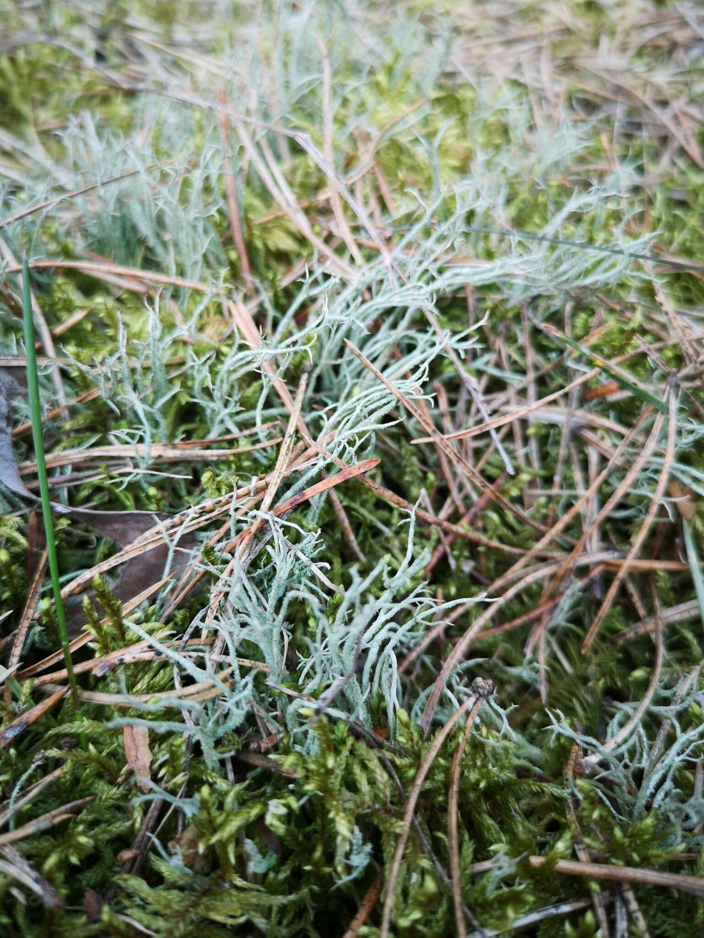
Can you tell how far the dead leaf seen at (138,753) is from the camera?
Approximately 0.094 metres
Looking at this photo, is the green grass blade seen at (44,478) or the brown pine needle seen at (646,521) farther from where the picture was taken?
The brown pine needle
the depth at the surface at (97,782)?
Approximately 0.093 metres
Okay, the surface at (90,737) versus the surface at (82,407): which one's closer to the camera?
The surface at (90,737)
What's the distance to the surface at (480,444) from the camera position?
Approximately 0.130 metres
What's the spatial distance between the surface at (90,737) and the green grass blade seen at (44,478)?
Approximately 0.036 metres
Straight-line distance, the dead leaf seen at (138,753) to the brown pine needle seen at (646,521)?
Approximately 0.086 metres
